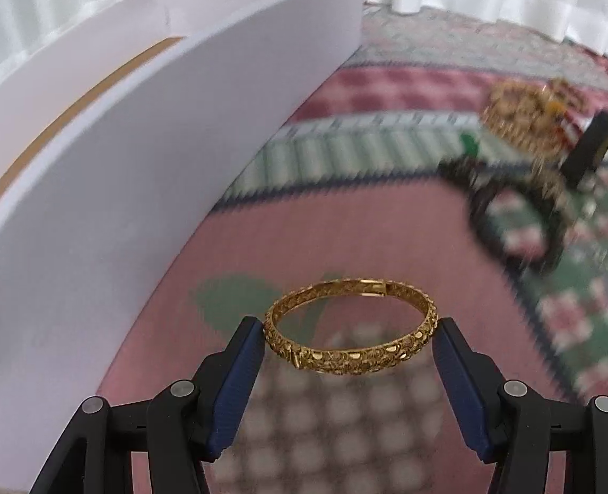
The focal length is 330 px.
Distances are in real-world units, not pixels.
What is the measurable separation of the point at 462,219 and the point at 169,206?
16.6 cm

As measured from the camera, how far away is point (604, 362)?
4.50 inches

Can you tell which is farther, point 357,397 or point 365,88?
point 365,88

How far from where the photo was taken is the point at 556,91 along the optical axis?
27.3 cm

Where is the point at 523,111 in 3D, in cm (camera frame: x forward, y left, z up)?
(24.5, -21.0, 13.3)

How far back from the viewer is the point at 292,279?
0.165m

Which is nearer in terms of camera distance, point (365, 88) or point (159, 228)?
point (159, 228)

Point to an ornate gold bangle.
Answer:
(350, 332)

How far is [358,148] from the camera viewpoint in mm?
217

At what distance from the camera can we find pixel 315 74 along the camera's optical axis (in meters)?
0.254

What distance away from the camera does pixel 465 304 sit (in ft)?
0.490

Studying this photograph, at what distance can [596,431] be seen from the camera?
0.127ft

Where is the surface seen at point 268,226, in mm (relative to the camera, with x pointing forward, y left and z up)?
(185, 20, 12)

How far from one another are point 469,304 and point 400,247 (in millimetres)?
49

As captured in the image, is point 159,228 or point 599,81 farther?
point 599,81

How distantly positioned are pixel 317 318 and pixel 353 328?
18mm

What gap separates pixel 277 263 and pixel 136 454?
0.125 metres

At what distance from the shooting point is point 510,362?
12.8cm
